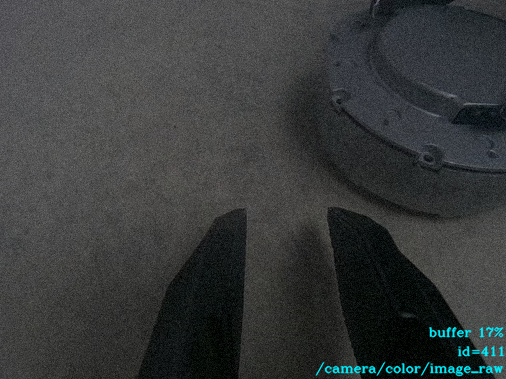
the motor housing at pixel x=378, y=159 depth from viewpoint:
96 millimetres
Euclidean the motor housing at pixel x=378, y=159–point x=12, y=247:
126 millimetres
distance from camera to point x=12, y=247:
107 millimetres
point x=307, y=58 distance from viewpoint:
167 millimetres
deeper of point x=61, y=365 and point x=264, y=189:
point x=264, y=189
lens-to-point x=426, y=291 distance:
67 millimetres
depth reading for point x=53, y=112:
147 millimetres
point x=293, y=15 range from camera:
193 millimetres
